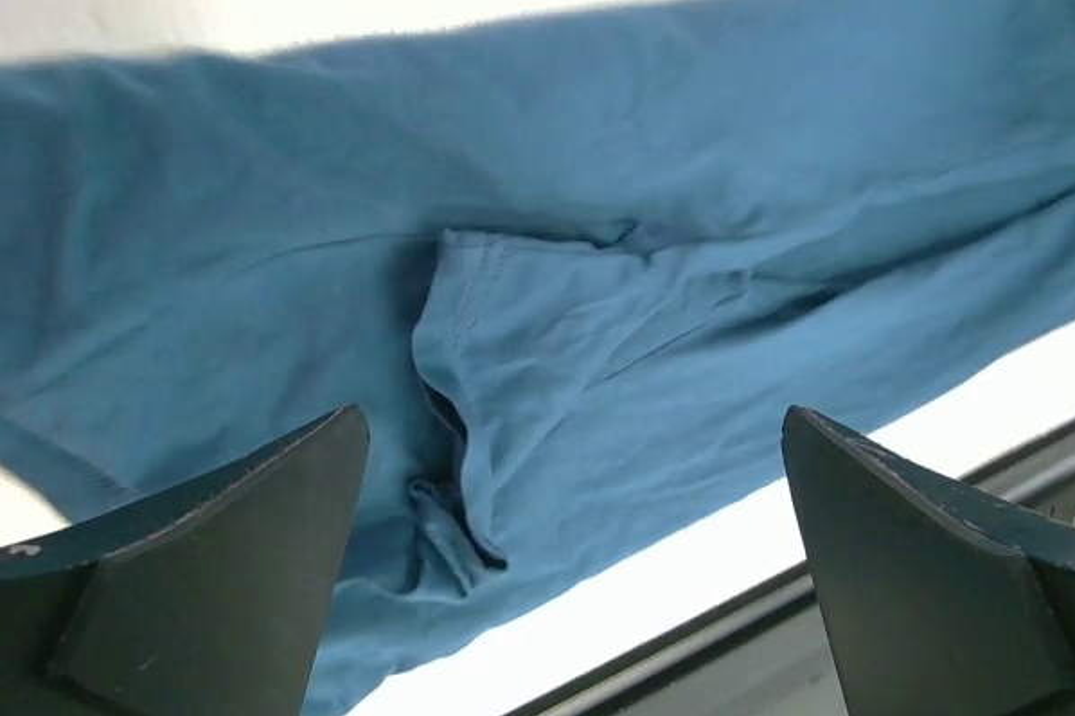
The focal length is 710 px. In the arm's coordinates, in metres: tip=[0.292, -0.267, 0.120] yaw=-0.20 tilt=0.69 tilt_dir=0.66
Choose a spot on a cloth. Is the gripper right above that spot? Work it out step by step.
Cloth: at (572, 243)
Going straight down, the gripper lands at: (411, 299)
Gap right in the image ≈ 0.059 m
Gap up in the image ≈ 0.013 m
Image right, in the arm's axes = (cos(yaw), sin(yaw)) = (cos(-0.20), sin(-0.20)) = (0.980, -0.199)
Image up, in the arm's axes = (-sin(yaw), cos(yaw)) = (0.199, 0.980)
Move = gap right × image right + gap up × image up = 0.059 × (0.980, -0.199) + 0.013 × (0.199, 0.980) = (0.060, 0.001) m
Goal = tip + move = (0.292, -0.267) + (0.060, 0.001) = (0.352, -0.266) m
Length of the move = √(0.060² + 0.001²) = 0.060 m
Lined up (within 0.02 m)? 0.060 ≥ 0.02, so no
